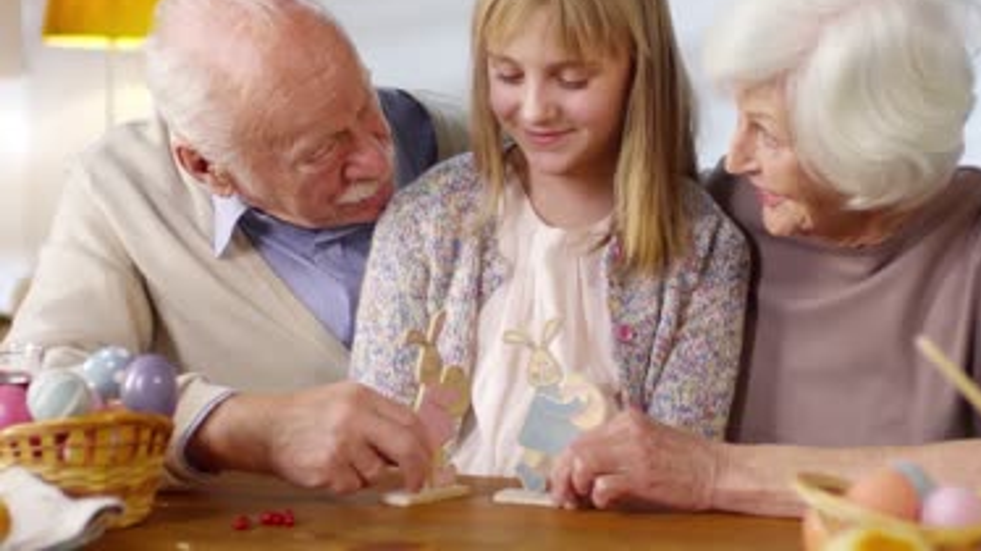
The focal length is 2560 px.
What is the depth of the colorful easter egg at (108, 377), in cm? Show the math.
Endpoints: (123, 347), (102, 403)
Actual size: about 4.6 cm
Size in pixels = sqrt((123 - 102)^2 + (403 - 347)^2) = 60 px
Depth = focal length * actual size / size in pixels = 2560 * 4.6 / 60 = 196.3 cm
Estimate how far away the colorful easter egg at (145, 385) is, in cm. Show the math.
Endpoints: (148, 353), (148, 413)
Actual size: about 4.6 cm
Size in pixels = 413 - 353 = 60 px
Depth = focal length * actual size / size in pixels = 2560 * 4.6 / 60 = 196.3 cm
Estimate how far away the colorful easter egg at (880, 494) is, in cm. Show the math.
Endpoints: (851, 485), (921, 509)
Actual size: about 4.7 cm
Size in pixels = sqrt((921 - 851)^2 + (509 - 485)^2) = 74 px
Depth = focal length * actual size / size in pixels = 2560 * 4.7 / 74 = 162.6 cm
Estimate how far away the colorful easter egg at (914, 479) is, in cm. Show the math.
Endpoints: (898, 461), (927, 498)
Actual size: about 3.1 cm
Size in pixels = sqrt((927 - 898)^2 + (498 - 461)^2) = 47 px
Depth = focal length * actual size / size in pixels = 2560 * 3.1 / 47 = 168.9 cm
